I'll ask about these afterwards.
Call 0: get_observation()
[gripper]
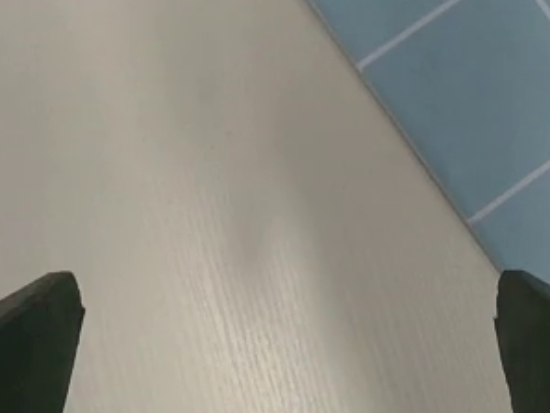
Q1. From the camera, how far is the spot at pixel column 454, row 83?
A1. 31.2cm

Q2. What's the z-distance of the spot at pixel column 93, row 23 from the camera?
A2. 32.3cm

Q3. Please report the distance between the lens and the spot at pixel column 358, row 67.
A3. 31.4cm

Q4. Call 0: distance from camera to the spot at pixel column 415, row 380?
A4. 32.1cm

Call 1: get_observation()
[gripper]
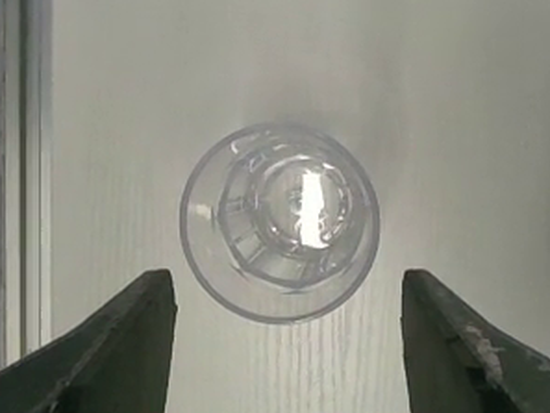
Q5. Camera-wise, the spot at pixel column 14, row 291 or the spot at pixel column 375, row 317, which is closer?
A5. The spot at pixel column 375, row 317

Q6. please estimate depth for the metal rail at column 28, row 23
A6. 41.3cm

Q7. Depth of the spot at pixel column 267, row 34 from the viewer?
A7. 37.8cm

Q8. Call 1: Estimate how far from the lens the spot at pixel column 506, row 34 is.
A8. 35.8cm

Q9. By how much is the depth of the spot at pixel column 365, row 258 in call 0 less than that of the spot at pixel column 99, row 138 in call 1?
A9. 7.9cm

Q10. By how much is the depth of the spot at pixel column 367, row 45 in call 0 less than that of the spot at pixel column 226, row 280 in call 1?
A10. 7.9cm

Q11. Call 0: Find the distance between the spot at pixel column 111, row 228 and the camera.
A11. 32.8cm

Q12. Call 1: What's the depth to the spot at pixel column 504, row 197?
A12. 36.7cm

